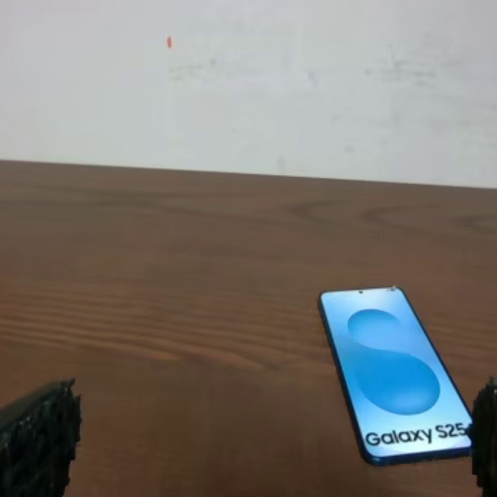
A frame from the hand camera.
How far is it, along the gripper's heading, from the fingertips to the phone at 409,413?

Around 5.5 in

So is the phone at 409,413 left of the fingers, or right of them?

Right

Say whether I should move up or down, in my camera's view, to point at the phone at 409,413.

Down

